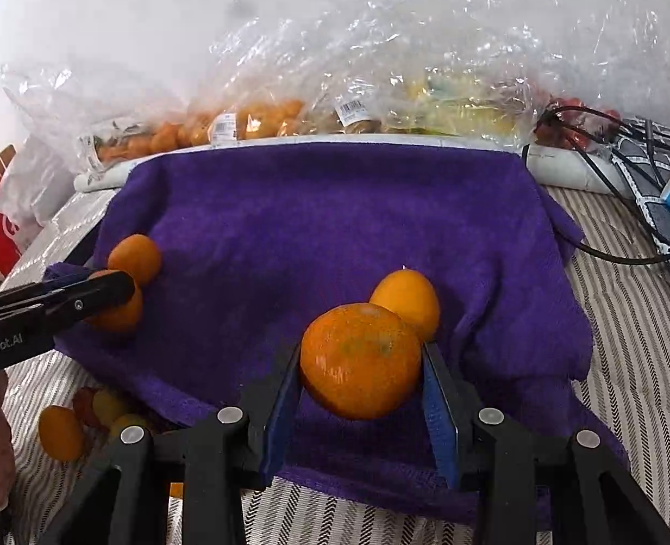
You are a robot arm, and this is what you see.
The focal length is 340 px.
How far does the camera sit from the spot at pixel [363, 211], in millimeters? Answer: 225 mm
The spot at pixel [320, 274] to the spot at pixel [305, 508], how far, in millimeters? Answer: 125 mm
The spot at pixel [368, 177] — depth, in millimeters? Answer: 237 mm
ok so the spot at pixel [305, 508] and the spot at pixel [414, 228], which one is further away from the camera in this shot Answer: The spot at pixel [414, 228]
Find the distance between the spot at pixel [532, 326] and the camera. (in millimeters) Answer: 115 mm
